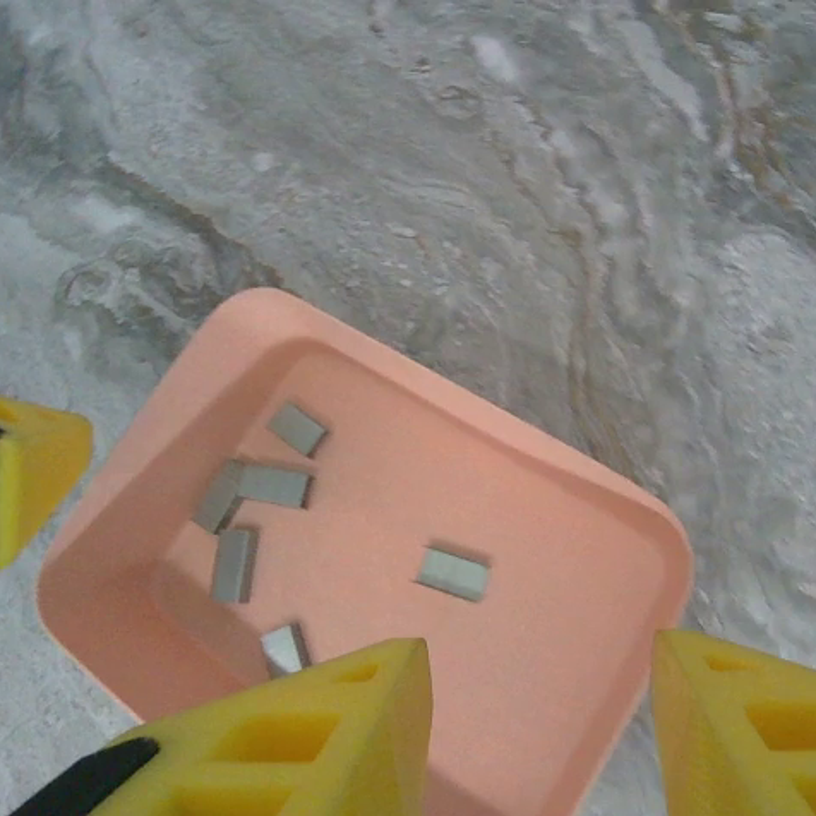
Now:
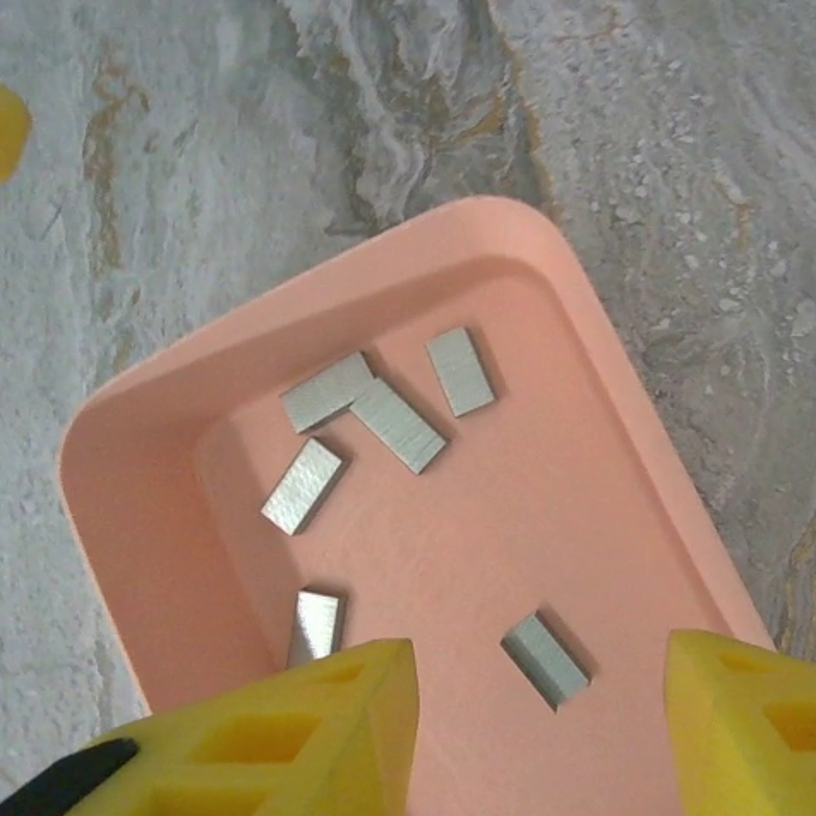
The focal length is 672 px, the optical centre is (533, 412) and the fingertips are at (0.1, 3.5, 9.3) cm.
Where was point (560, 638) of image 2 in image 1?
[455, 553]
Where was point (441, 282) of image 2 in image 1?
[255, 383]
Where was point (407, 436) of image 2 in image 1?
[283, 488]
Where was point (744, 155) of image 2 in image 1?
[402, 210]
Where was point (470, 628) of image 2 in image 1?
[391, 589]
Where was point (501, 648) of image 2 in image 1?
[419, 585]
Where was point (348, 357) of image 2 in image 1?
[225, 467]
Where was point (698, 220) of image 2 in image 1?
[396, 259]
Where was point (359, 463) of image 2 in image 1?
[264, 528]
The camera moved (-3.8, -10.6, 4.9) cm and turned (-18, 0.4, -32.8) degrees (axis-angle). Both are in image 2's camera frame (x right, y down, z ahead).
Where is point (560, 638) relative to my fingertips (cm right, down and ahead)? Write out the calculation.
Match in image 1: (455, 553)
Lens distortion: small
With the camera's turn undone = (455, 553) rotated by (18, -0.4, 32.8) degrees = (446, 285)
Shift in y = 285 − 638 = -353 px
Pixels from centre = 285 − 412 = -127 px
Depth = (focal length × move down − pixels from centre × move ahead) ÷ shift = (672 × (-10.6) − (-127) × 4.9) ÷ (-353) = (-7123.2 − (-622.3)) ÷ (-353) = -6500.9 ÷ (-353) = 18.4 cm
Right of the camera = (x − centre x) × depth ÷ focal length = (560 − 533) × 18.4 ÷ 672 = 0.7 cm
Down from the camera = (y − centre y) × depth ÷ focal length = (638 − 412) × 18.4 ÷ 672 = 6.2 cm
From the fingertips = (right, down, depth) − fingertips = (0.7, 6.2, 18.4) − (0.1, 3.5, 9.3) = (0.6, 2.7, 9.1) cm
Would closing now pinch that exact spot? no
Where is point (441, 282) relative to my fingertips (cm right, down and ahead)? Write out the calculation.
Match in image 1: (255, 383)
Lens distortion: small
With the camera's turn undone = (255, 383) rotated by (18, -0.4, 32.8) degrees = (350, 3)
Shift in y = 3 − 282 = -279 px
Pixels from centre = 3 − 412 = -409 px
Depth = (focal length × move down − pixels from centre × move ahead) ÷ shift = (672 × (-10.6) − (-409) × 4.9) ÷ (-279) = (-7123.2 − (-2004.1)) ÷ (-279) = -5119.1 ÷ (-279) = 18.3 cm
Right of the camera = (x − centre x) × depth ÷ focal length = (441 − 533) × 18.3 ÷ 672 = -2.5 cm
Down from the camera = (y − centre y) × depth ÷ focal length = (282 − 412) × 18.3 ÷ 672 = -3.5 cm
From the fingertips = (right, down, depth) − fingertips = (-2.5, -3.5, 18.3) − (0.1, 3.5, 9.3) = (-2.6, -7.0, 9.0) cm
Would closing now pinch that exact spot? no
